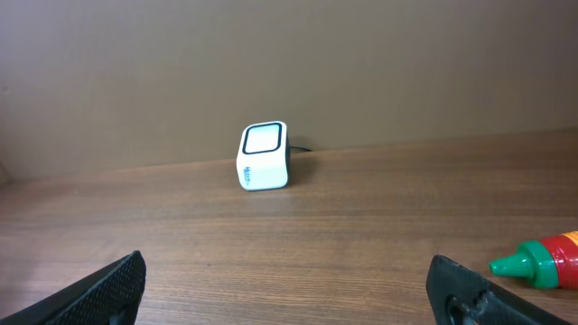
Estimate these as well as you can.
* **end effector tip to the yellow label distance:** 12 in
